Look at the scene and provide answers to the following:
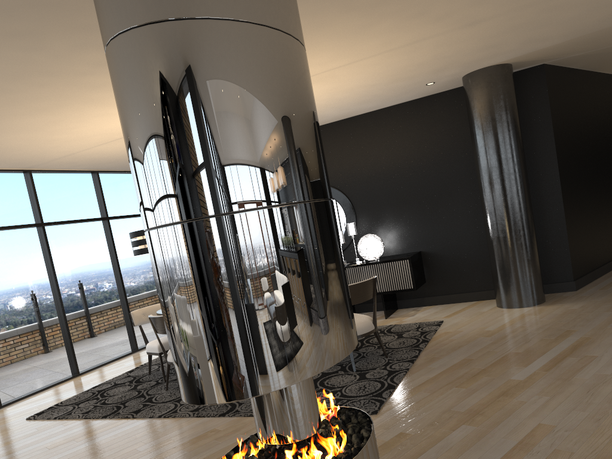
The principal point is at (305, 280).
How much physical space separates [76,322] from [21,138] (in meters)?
2.78

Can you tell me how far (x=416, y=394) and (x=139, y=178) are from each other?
2914 mm

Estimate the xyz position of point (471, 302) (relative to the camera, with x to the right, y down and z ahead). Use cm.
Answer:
(219, 29, 696)

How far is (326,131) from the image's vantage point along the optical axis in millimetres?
7426

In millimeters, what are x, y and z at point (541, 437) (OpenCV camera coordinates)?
(1319, 879, 2951)

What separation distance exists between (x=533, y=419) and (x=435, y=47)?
3300 mm

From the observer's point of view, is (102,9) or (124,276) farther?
(124,276)

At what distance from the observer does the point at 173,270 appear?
1.67 m

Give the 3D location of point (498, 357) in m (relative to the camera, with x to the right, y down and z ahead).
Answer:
(1.64, 0.66, 4.49)

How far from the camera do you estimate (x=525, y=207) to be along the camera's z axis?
5988mm

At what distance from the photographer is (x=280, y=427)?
199cm

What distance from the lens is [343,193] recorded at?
24.5 feet

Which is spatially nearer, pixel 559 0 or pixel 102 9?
pixel 102 9

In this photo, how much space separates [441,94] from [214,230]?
5.88 meters

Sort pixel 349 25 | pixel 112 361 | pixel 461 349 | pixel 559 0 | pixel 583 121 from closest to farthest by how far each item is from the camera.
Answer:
pixel 349 25, pixel 559 0, pixel 461 349, pixel 583 121, pixel 112 361

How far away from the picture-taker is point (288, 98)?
182 cm

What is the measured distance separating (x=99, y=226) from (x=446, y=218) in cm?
490

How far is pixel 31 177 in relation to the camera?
22.0 feet

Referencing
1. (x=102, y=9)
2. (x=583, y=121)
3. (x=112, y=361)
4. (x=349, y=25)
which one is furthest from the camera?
(x=112, y=361)

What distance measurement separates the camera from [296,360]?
1.76 m

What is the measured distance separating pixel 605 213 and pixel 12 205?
25.6ft

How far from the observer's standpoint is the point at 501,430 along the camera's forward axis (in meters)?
3.12

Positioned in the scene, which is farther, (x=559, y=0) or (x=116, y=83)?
(x=559, y=0)
